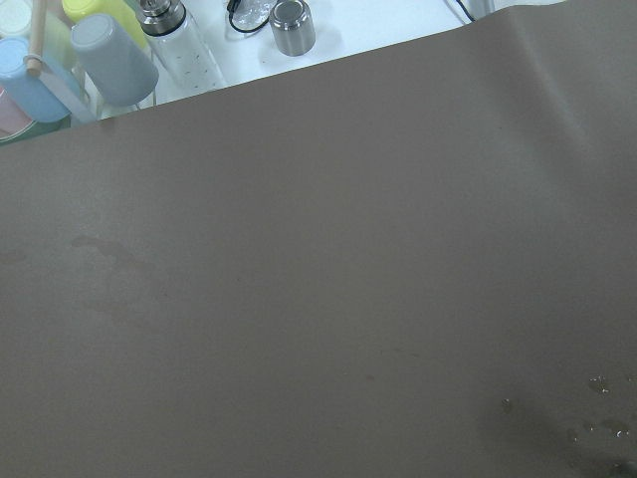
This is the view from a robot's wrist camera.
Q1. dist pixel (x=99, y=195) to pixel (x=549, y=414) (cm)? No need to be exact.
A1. Close to 47 cm.

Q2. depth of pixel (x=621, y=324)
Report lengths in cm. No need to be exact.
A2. 37 cm from the camera.

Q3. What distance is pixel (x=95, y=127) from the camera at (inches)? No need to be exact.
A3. That's 21 in.

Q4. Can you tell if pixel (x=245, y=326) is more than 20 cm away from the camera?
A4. yes

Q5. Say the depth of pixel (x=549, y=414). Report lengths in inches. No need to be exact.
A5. Maybe 14 in.

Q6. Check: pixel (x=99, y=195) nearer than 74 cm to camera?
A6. yes

